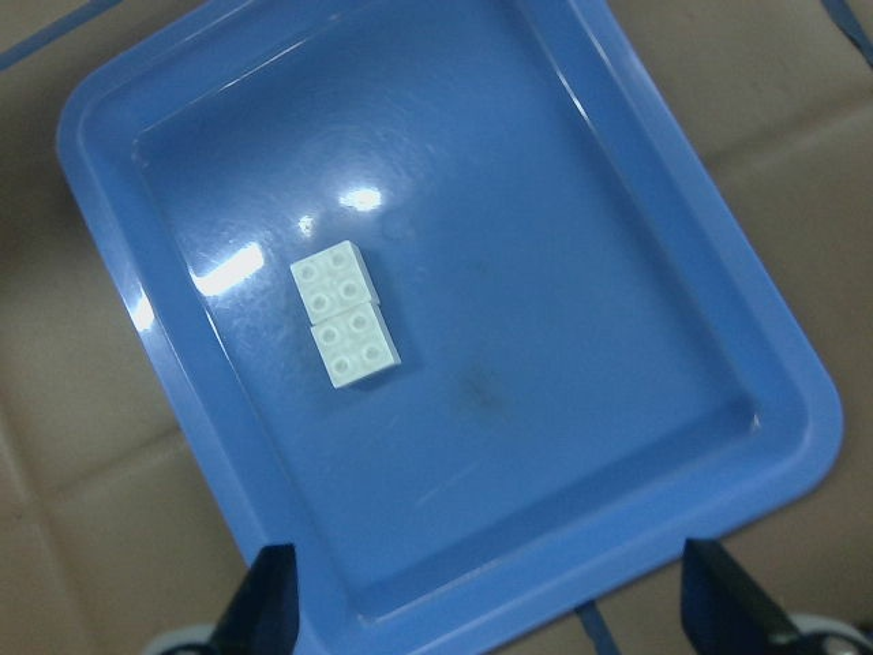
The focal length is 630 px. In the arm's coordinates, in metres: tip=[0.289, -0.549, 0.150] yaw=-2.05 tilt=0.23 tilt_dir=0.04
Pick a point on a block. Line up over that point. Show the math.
Block: at (356, 347)
Going straight down, the gripper lands at: (501, 481)
Offset right in the image ≈ -0.066 m
Offset up in the image ≈ 0.065 m
Image right, in the arm's axes = (cos(yaw), sin(yaw)) = (cos(-2.05), sin(-2.05)) = (-0.461, -0.887)
Image up, in the arm's axes = (-sin(yaw), cos(yaw)) = (0.887, -0.461)
Move = offset right × image right + offset up × image up = -0.066 × (-0.461, -0.887) + 0.065 × (0.887, -0.461) = (0.088, 0.029) m
Goal = tip + move = (0.289, -0.549) + (0.088, 0.029) = (0.377, -0.520) m
Length of the move = √(0.088² + 0.029²) = 0.093 m
Lined up already (within 0.02 m)? 0.093 ≥ 0.02, so no
